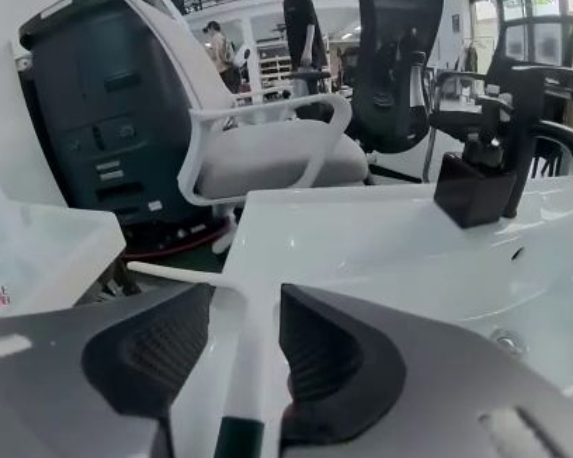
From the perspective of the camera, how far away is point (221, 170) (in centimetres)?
45.8

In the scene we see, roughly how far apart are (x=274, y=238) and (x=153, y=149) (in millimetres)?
594

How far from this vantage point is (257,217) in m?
0.250

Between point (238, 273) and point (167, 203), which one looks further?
point (167, 203)

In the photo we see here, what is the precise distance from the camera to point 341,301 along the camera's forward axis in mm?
94

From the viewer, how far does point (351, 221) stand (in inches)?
9.48

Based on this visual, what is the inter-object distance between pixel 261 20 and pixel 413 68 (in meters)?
5.352

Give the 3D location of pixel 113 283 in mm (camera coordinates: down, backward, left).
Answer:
(92, -247, 242)

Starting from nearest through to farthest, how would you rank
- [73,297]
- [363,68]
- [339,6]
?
1. [73,297]
2. [363,68]
3. [339,6]

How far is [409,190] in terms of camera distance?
0.274 metres

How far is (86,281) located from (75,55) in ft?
2.308

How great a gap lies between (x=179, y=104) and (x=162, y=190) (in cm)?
31.4

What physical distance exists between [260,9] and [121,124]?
557.2cm

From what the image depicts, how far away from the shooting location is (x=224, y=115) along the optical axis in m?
0.340

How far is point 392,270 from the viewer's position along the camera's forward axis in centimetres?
19.5

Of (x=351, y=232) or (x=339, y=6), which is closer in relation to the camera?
(x=351, y=232)

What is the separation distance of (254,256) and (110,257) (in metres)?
0.194

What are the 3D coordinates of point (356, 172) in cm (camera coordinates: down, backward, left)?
(-13.3, -50.6, -17.3)

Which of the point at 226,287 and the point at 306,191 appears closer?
the point at 226,287

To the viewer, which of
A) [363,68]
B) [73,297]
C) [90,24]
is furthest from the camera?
[363,68]

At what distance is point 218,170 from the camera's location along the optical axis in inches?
17.98

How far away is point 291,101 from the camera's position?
35.0 cm

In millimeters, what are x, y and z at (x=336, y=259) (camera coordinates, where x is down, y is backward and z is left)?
(29, -205, -47)
